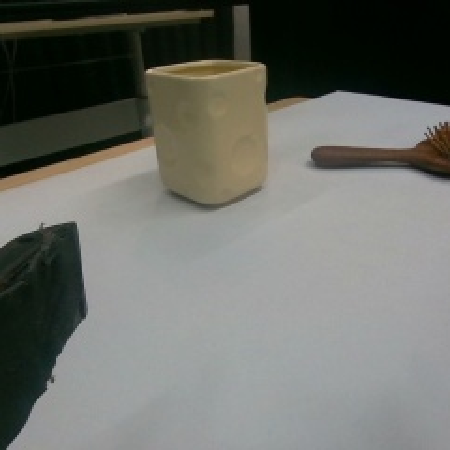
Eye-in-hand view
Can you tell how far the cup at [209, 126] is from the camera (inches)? 12.4 inches.
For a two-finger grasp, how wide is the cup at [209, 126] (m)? 0.099 meters.
